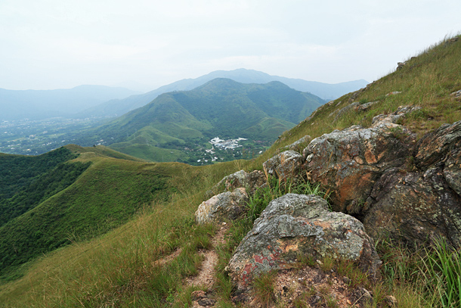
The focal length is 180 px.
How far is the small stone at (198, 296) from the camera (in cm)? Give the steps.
Edge pixels: (191, 296), (206, 294)
Real size ≈ 26.9 cm
Apparent size = sqrt((206 - 191)^2 + (296 - 294)^2) = 15 px
Distance = focal length * real size / apparent size = 180 * 26.9 / 15 = 322.8 cm
